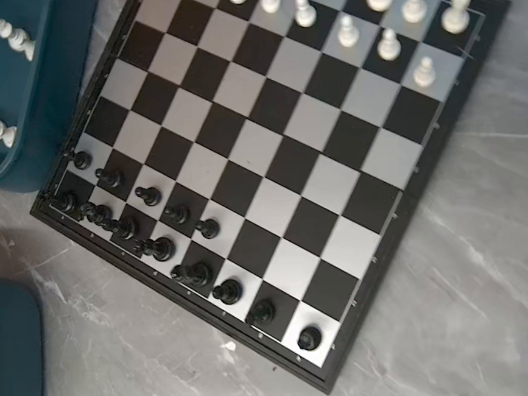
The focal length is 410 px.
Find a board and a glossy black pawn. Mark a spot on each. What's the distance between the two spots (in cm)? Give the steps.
Board: at (285, 133), depth ≈ 34.1 cm
Glossy black pawn: at (228, 290), depth ≈ 32.4 cm
Offset in the image plane ≈ 12.9 cm
Depth offset = 34.1 - 32.4 = 1.7 cm
Straight-line distance = √(offset in the image plane² + depth offset²) = √(12.9² + 1.7²) = 13.0 cm
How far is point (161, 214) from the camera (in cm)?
35.7
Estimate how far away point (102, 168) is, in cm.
37.1
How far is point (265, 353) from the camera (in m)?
0.328
